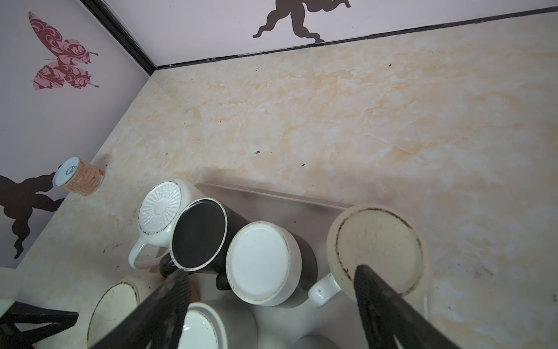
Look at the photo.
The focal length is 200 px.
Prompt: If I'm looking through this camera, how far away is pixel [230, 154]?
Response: about 0.406 meters

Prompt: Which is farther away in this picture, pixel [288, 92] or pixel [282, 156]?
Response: pixel [288, 92]

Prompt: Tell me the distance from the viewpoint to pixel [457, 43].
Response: about 0.349 meters

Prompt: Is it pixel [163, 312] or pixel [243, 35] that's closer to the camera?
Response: pixel [163, 312]

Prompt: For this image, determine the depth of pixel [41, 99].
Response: about 0.522 meters

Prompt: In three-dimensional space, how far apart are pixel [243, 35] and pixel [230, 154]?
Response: about 0.359 meters

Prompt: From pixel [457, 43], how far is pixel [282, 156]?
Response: about 0.367 meters

